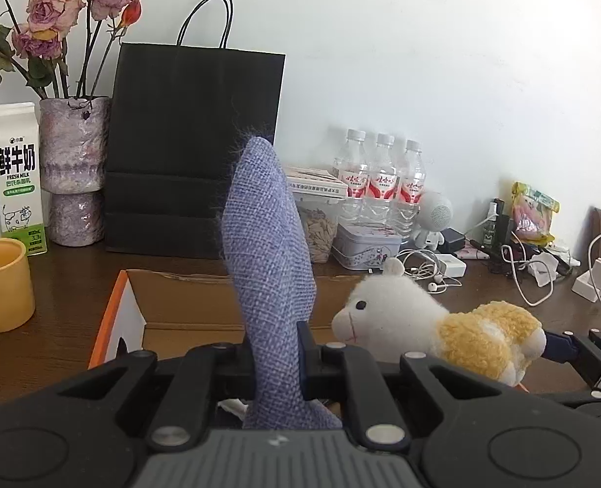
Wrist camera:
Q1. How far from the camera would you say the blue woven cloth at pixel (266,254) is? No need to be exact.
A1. 111 mm

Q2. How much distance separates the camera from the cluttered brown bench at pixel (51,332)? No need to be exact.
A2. 322 mm

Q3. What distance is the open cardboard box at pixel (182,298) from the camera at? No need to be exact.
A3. 371 mm

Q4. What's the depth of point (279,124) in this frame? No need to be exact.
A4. 636 mm

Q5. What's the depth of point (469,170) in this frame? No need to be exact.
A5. 763 mm

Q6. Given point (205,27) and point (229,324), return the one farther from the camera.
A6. point (205,27)

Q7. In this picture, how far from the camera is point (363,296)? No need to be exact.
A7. 217 mm

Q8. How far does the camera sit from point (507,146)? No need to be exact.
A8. 765 mm

